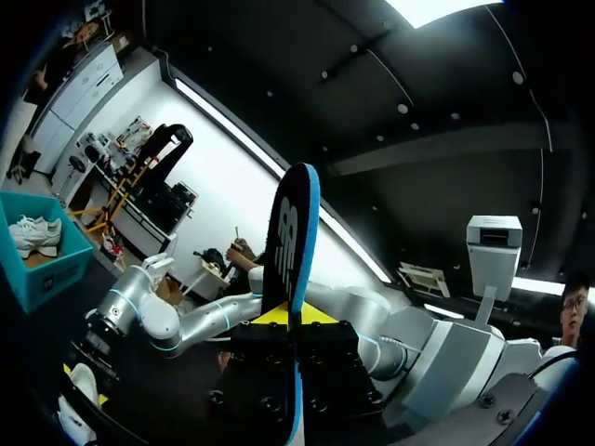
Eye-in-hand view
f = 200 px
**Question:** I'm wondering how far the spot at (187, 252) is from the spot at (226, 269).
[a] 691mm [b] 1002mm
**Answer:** a

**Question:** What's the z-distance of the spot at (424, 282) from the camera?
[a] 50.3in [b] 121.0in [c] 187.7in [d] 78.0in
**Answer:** b

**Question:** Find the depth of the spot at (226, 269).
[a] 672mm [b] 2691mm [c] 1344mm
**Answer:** b

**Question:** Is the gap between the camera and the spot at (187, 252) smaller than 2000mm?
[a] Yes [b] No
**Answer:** b

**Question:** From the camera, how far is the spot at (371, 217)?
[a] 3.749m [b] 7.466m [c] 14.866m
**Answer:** a

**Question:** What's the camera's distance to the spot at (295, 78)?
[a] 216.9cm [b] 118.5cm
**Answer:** a

